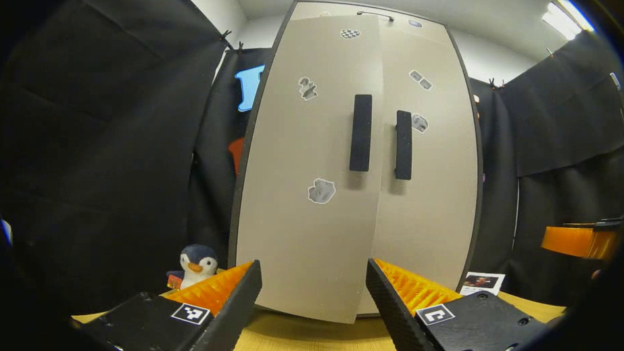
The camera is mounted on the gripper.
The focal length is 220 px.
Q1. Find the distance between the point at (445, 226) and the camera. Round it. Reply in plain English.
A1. The point at (445, 226) lies at roughly 36 cm from the camera.

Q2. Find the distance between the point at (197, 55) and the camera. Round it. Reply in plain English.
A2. The point at (197, 55) lies at roughly 89 cm from the camera.

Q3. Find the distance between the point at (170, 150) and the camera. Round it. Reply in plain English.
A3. The point at (170, 150) lies at roughly 84 cm from the camera.

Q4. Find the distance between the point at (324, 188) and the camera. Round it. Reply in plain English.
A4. The point at (324, 188) lies at roughly 32 cm from the camera.

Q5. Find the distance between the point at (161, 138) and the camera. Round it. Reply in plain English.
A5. The point at (161, 138) lies at roughly 78 cm from the camera.

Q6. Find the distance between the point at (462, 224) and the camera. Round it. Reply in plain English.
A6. The point at (462, 224) lies at roughly 36 cm from the camera.

